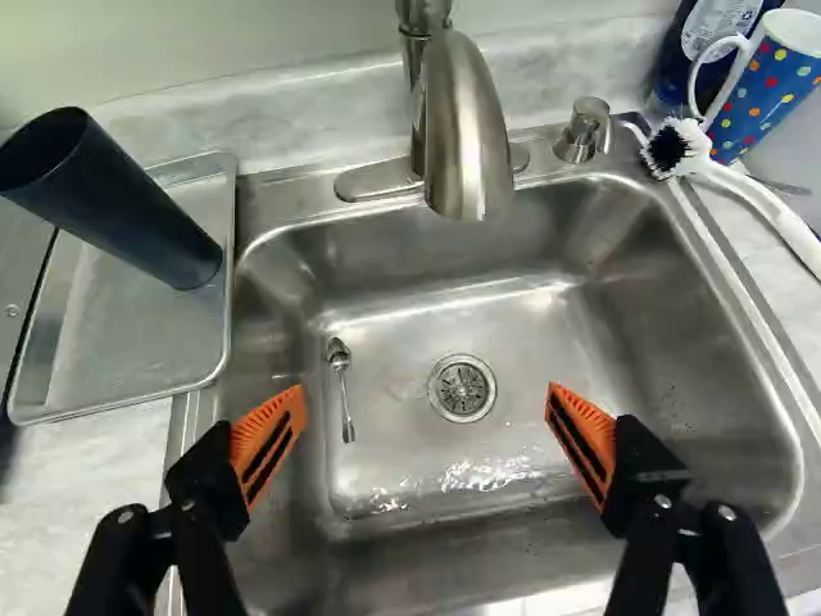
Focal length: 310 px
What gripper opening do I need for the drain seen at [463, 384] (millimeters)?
103 millimeters
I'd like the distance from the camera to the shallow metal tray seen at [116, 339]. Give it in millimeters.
336 millimeters
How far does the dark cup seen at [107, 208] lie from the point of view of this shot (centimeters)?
24.1 centimeters
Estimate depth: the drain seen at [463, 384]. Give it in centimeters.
47.7 centimeters
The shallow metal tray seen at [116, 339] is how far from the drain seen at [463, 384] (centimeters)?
43.7 centimeters
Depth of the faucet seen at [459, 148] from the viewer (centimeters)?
15.8 centimeters
